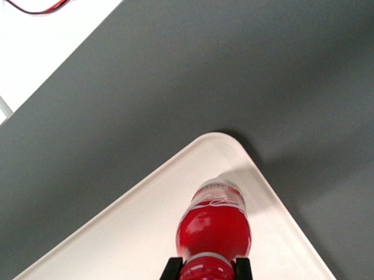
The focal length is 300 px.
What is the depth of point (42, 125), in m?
0.34
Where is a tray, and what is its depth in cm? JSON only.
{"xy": [113, 241], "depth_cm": 34.4}
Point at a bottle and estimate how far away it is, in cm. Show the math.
Pixel: (211, 234)
Opposite edges: (178, 255), (245, 256)
Span in the image = sqrt((245 - 178)^2 + (256 - 255)^2) = 67 px
Actual span ≈ 3.6 cm
Distance = focal length * actual span / span in the image = 300 * 3.6 / 67 = 16.1 cm
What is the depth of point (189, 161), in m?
0.32
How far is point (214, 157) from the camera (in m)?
0.31
